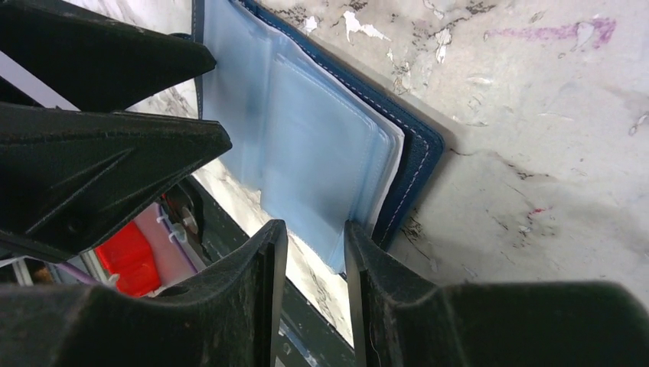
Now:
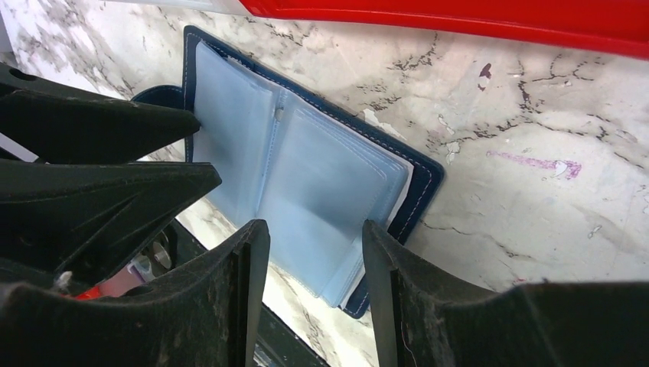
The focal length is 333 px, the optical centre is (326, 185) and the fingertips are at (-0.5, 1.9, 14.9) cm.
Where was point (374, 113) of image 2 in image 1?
[355, 15]
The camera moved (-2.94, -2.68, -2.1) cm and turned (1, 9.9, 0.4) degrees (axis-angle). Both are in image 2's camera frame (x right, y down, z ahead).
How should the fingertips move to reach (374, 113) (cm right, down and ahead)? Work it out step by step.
Same point in image 1: (355, 15)
Lens distortion: small
Without the rotation = (355, 15) rotated by (-1, -9.9, -0.4) degrees = (296, 22)
Disparity in y = 22 - 113 = -91 px
Pixels from centre = 22 - 185 = -163 px
Depth = (focal length × move down - pixels from centre × move ahead) / disparity = (333 × (-2.68) - (-163) × (-2.1)) / (-91) = (-892.44 - 342.3) / (-91) = -1234.74 / (-91) = 13.6 cm
Right of the camera = (x - centre x) × depth / focal length = (374 - 326) × 13.6 / 333 = 2.0 cm
Down from the camera = (y - centre y) × depth / focal length = (113 - 185) × 13.6 / 333 = -2.9 cm
From the fingertips = (right, down, depth) - fingertips = (2.0, -2.9, 13.6) - (-0.5, 1.9, 14.9) = (2.5, -4.8, -1.3) cm
Would the fingertips close on that exact spot? no
